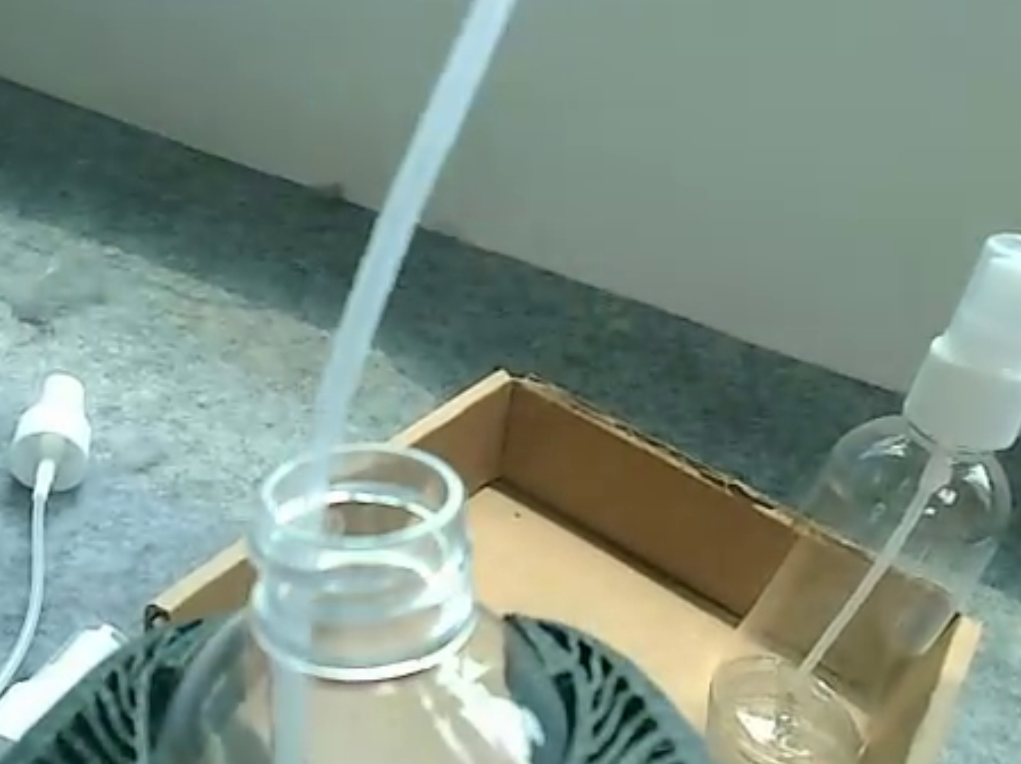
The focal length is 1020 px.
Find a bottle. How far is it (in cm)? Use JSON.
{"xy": [433, 715], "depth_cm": 9.9}
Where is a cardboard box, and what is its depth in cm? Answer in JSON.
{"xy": [603, 533], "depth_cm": 33.0}
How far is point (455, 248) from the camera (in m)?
0.49
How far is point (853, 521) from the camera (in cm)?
23.8
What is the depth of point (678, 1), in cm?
40.5
